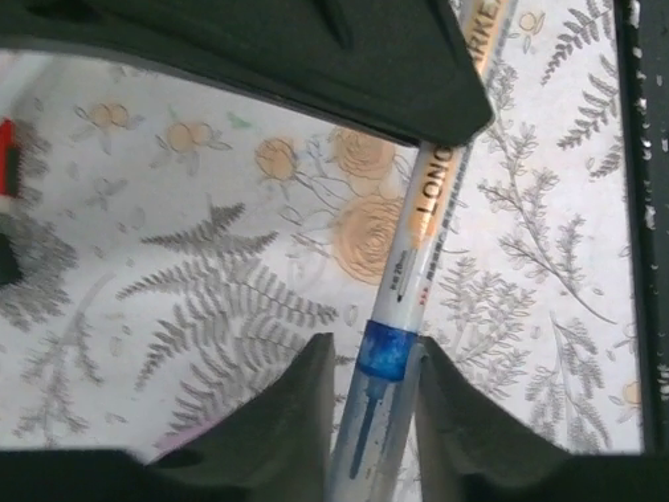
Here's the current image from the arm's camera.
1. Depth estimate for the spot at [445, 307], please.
Roughly 25.4cm
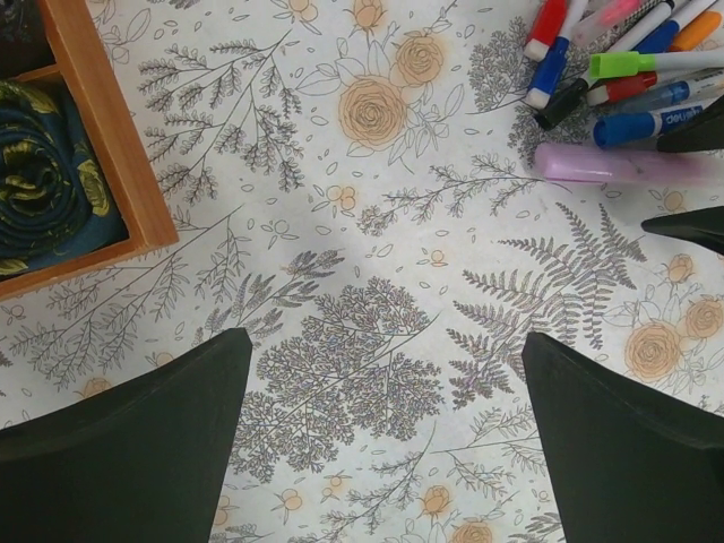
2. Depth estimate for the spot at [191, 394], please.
Roughly 10.8cm
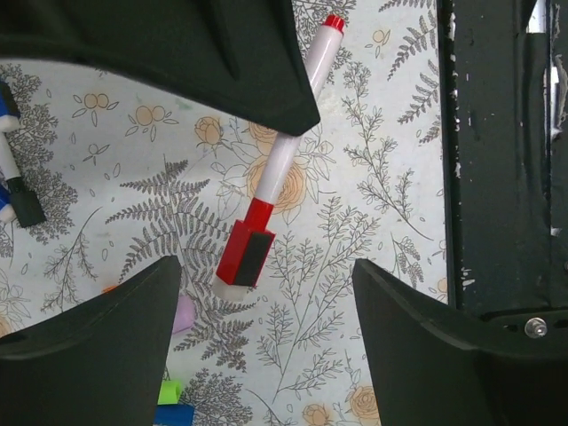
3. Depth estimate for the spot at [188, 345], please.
Roughly 27.2cm
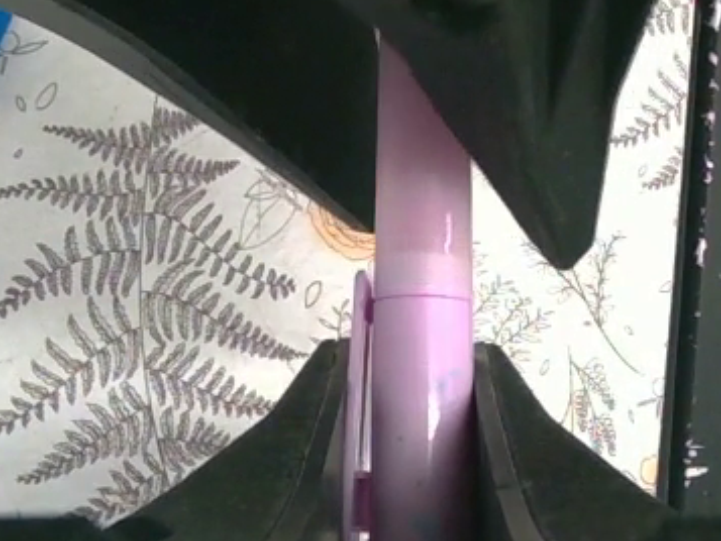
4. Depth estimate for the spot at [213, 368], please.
Roughly 28.6cm
